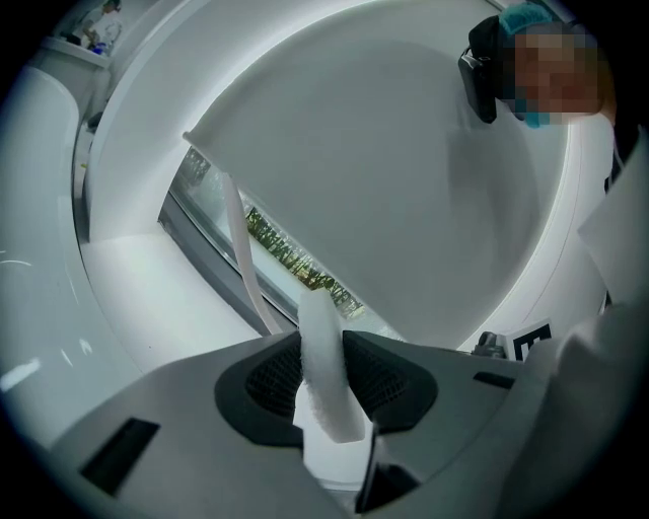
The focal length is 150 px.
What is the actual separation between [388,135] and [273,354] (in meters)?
0.314

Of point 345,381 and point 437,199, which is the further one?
point 437,199

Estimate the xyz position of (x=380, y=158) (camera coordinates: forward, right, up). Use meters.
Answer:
(0.211, 0.090, 0.160)

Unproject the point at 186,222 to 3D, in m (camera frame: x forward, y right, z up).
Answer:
(0.364, -0.419, 0.110)

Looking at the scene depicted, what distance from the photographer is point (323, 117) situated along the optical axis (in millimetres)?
202

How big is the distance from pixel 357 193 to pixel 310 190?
0.239ft

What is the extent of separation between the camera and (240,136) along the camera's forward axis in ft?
0.698

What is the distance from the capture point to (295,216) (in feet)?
0.771

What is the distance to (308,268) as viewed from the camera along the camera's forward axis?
696mm

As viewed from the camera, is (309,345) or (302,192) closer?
(309,345)

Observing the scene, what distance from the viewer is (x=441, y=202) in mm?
220

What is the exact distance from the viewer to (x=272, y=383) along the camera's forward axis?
0.204 ft

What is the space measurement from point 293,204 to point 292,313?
33.6cm

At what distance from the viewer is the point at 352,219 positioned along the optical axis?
233mm

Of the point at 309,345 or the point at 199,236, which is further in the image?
the point at 199,236

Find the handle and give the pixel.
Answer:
[241, 254]

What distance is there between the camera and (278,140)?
0.215 m

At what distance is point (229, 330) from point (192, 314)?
0.093m
